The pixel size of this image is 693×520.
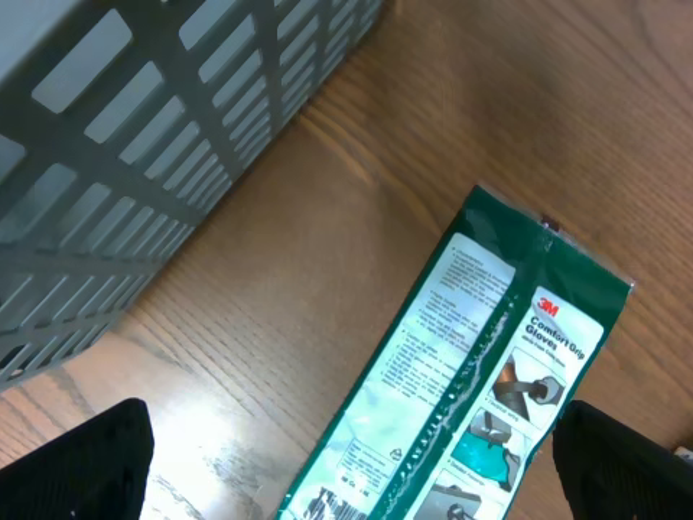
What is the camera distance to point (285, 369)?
12.90 inches

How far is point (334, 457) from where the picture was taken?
1.027ft

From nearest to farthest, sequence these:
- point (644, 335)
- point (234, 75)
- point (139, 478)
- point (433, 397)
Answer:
1. point (139, 478)
2. point (234, 75)
3. point (433, 397)
4. point (644, 335)

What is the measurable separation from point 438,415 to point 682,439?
18.6cm

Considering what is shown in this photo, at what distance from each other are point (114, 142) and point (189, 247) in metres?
0.204

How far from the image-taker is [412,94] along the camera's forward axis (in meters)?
0.350

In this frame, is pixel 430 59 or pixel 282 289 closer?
pixel 282 289

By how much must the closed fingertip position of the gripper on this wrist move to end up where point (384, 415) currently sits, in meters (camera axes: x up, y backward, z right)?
(-0.071, -0.222, 0.026)

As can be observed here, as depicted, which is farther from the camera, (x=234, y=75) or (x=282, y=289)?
(x=282, y=289)

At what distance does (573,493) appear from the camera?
0.088 metres

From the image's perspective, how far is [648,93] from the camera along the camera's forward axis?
0.360 metres

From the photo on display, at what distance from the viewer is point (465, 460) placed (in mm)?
311

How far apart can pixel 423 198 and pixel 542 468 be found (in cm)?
21.0

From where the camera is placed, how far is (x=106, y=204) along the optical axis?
0.158 metres

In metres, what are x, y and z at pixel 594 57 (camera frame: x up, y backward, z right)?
(0.158, -0.361, 0.193)

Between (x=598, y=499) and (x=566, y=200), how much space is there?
0.306 m

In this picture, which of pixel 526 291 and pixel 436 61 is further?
pixel 436 61

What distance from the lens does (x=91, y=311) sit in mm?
237

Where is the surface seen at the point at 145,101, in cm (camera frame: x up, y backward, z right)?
(4.5, -13.2, -5.7)

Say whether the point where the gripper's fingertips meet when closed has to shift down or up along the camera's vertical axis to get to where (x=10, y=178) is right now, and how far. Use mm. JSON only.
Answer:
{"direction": "up", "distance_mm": 53}

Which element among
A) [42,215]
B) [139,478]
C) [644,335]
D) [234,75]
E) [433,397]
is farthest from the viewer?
[644,335]

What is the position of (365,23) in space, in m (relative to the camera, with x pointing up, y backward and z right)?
(0.148, -0.293, 0.012)

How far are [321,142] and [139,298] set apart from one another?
0.557 feet

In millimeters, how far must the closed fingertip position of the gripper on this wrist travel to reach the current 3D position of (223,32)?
119

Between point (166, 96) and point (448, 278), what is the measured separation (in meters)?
0.238

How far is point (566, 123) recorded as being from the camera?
1.163ft

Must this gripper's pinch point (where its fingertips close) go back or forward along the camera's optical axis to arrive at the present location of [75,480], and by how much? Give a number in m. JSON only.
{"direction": "back", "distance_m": 0.024}
